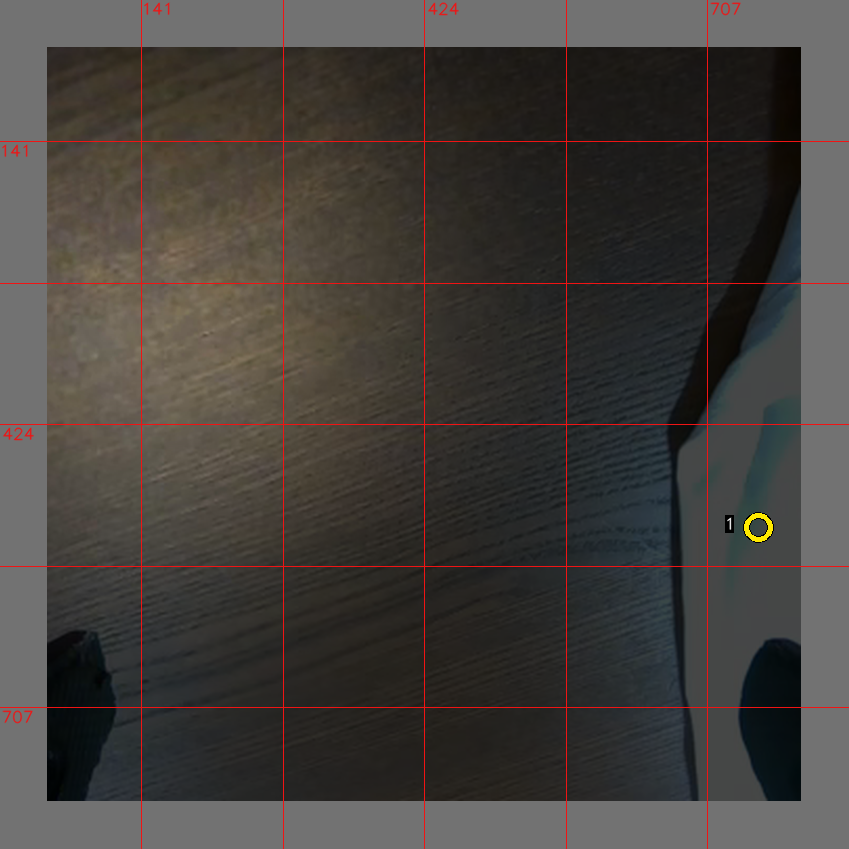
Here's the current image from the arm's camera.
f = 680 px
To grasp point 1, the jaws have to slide right.
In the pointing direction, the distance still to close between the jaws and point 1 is 4.5 in.
